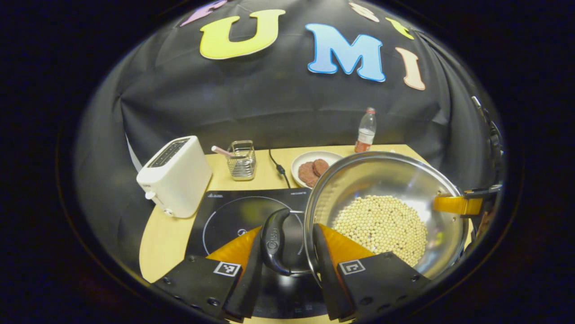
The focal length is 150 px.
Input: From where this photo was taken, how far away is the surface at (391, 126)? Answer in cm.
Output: 56.4 centimetres.
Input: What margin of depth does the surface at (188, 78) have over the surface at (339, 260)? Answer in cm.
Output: 28.5 centimetres.
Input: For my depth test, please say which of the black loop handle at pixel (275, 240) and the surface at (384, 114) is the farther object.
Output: The surface at (384, 114).
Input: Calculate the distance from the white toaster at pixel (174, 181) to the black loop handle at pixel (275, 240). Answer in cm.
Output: 31.3 centimetres.
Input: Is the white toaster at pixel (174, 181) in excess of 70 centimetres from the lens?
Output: No.
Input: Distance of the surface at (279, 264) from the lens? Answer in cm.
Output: 9.3 centimetres.
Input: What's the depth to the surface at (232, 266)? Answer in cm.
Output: 6.3 centimetres.
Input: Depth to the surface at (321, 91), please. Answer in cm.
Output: 47.6 centimetres.
